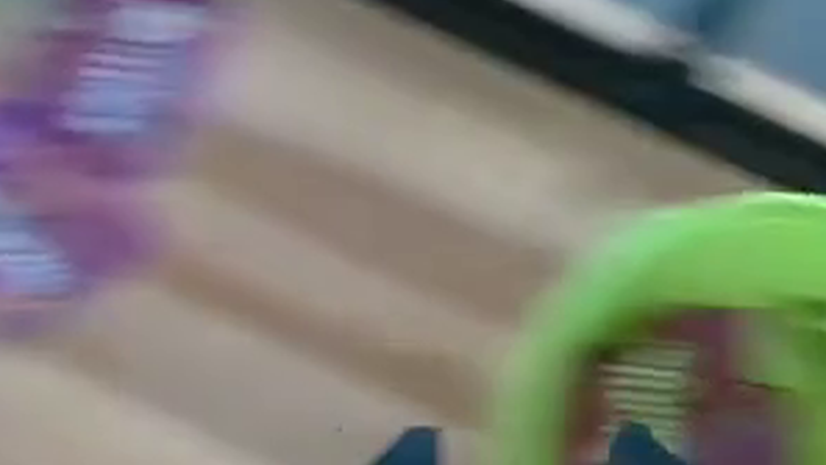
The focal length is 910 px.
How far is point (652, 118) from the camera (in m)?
0.363
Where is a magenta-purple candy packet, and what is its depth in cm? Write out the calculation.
Location: (126, 68)
Edges: (46, 41), (205, 101)
Span in the image = √((205 − 46)² + (101 − 41)²) = 170 px
Physical span ≈ 6.8 cm
Depth = focal length × physical span ÷ span in the image = 910 × 6.8 ÷ 170 = 36.4 cm
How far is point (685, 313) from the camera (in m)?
0.271
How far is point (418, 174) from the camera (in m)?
0.361
